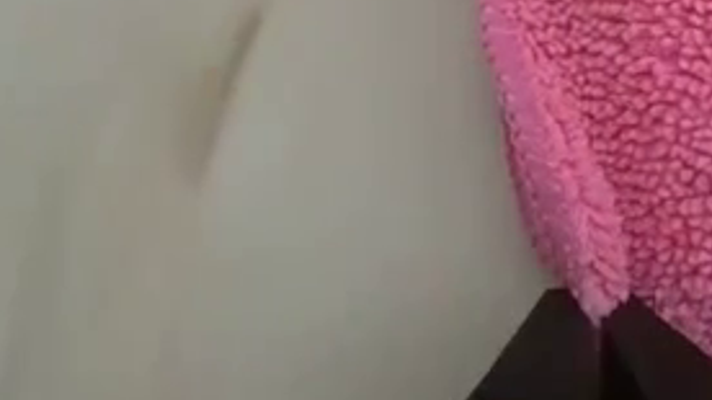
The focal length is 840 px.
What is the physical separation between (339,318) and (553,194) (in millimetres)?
36

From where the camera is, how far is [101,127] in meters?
0.138

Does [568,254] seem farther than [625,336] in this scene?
Yes

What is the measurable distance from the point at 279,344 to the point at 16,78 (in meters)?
0.060

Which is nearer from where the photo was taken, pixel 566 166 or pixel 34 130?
pixel 566 166

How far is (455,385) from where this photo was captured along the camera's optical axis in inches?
4.65

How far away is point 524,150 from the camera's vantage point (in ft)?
0.363

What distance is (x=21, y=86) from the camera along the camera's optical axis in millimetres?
143

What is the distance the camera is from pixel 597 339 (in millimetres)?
88

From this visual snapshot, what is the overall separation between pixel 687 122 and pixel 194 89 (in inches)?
2.93

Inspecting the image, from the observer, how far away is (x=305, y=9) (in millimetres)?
135

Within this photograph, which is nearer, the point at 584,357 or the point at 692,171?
the point at 584,357

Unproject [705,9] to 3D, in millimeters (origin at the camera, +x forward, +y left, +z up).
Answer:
(109, -48, 26)

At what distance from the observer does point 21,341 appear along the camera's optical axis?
13.4cm

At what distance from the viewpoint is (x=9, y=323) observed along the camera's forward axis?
13.5cm

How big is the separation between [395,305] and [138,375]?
38mm

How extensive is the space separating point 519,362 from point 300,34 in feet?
0.233

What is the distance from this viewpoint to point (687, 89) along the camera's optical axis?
0.353 ft

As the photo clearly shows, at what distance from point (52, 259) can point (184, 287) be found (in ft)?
0.068

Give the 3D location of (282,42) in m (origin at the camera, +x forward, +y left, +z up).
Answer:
(0.135, 0.011, 0.024)

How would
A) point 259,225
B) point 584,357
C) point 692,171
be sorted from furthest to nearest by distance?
1. point 259,225
2. point 692,171
3. point 584,357

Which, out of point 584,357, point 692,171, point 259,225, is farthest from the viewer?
point 259,225

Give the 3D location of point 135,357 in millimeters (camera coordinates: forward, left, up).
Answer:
(130, 30, -22)
